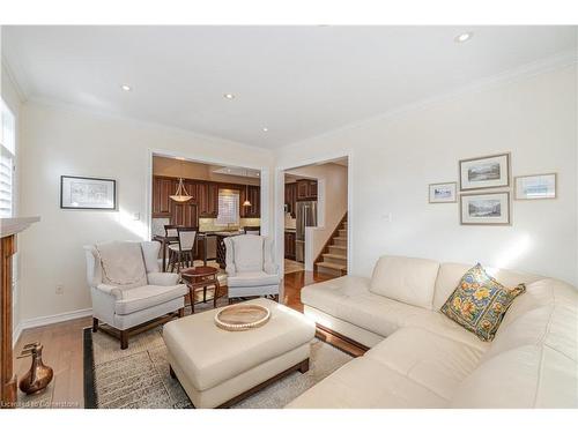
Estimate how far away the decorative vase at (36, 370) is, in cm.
161.0
